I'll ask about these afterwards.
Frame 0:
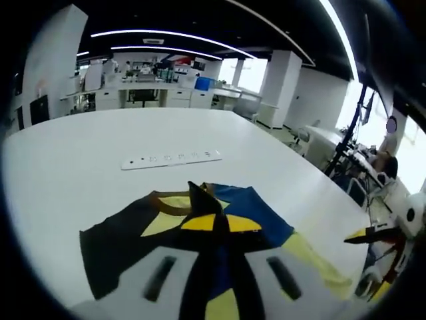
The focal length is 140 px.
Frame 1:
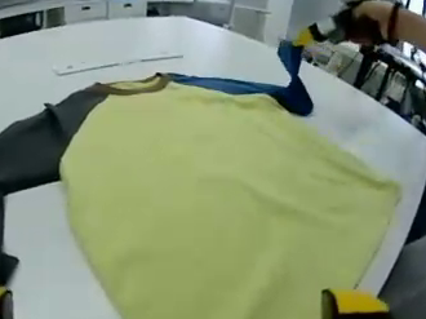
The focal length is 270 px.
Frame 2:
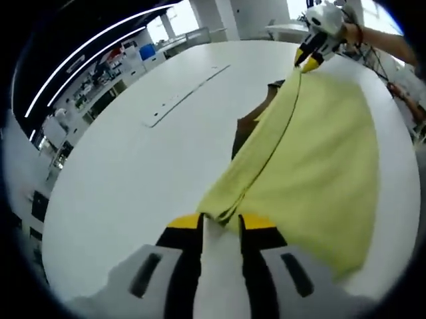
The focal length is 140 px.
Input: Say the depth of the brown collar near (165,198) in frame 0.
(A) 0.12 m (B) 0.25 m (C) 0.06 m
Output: B
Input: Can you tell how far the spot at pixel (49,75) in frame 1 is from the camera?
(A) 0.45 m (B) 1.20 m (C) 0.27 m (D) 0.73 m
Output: A
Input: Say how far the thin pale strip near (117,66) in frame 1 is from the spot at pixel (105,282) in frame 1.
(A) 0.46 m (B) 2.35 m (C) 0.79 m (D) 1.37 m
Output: A
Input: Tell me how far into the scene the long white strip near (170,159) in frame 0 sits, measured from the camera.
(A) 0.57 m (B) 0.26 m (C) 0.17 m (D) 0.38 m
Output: D
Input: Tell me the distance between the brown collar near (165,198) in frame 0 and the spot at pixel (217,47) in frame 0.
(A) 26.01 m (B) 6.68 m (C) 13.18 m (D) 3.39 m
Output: B
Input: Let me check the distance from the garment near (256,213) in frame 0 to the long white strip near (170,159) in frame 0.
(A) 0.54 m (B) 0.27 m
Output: B
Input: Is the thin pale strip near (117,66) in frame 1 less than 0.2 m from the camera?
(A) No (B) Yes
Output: A
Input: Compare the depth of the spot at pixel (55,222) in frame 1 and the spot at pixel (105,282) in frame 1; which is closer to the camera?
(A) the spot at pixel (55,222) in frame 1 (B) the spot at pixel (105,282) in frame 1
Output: B
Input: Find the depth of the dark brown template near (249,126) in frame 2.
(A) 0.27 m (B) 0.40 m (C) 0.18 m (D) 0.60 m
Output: C
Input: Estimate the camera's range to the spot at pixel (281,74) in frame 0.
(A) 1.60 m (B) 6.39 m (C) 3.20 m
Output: C
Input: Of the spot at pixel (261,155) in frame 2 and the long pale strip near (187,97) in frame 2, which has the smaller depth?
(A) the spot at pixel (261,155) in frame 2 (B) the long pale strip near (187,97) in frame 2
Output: A
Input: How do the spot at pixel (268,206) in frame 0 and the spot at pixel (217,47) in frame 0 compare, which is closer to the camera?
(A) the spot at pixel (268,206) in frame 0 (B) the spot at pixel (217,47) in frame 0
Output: A
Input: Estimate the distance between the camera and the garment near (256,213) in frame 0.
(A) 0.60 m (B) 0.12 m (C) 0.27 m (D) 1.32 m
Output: C
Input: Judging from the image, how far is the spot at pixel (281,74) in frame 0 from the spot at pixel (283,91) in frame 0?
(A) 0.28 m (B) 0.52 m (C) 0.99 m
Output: B
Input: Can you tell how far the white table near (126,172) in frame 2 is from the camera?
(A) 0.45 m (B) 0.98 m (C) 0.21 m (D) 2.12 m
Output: C
